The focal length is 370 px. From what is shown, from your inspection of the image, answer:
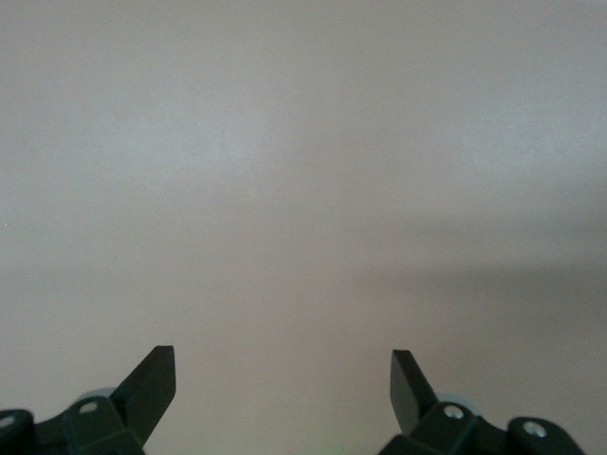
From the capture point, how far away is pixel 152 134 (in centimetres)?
59.3

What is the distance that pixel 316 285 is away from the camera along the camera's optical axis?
0.618 m

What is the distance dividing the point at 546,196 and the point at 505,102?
6.44 inches

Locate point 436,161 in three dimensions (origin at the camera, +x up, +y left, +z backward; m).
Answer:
(0.111, -0.207, -0.581)

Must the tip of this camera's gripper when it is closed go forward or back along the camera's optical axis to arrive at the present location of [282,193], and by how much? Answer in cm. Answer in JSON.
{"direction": "forward", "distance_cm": 43.4}

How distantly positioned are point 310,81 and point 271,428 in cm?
60.2

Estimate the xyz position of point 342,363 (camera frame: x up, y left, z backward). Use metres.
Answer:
(-0.229, -0.063, -0.636)

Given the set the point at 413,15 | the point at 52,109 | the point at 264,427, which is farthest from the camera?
the point at 264,427

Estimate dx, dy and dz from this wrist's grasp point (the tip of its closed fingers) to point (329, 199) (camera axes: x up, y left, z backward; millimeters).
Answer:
(114, -48, -432)

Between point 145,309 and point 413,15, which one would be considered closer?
point 413,15

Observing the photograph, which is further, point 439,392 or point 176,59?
point 439,392

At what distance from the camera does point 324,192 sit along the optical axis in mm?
595

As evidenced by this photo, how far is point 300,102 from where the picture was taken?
22.72 inches

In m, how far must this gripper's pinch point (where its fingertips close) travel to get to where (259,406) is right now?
0.555

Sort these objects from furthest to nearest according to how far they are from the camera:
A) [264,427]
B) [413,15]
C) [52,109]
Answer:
[264,427] → [52,109] → [413,15]

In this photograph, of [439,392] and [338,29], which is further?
[439,392]

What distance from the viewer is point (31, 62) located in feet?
1.918

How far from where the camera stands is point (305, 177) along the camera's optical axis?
59.3cm

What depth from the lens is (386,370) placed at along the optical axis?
24.97 inches

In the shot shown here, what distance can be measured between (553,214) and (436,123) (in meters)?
0.239

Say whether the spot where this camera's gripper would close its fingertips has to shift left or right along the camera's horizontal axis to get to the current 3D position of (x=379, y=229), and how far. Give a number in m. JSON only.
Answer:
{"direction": "right", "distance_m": 0.130}

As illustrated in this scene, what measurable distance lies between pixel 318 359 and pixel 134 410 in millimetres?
551

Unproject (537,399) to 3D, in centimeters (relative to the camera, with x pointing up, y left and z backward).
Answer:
(-29.1, -39.9, -63.0)

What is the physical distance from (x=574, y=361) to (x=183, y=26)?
0.843 meters

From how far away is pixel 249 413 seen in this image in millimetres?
657

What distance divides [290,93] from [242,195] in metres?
0.179

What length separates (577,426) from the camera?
63.3 cm
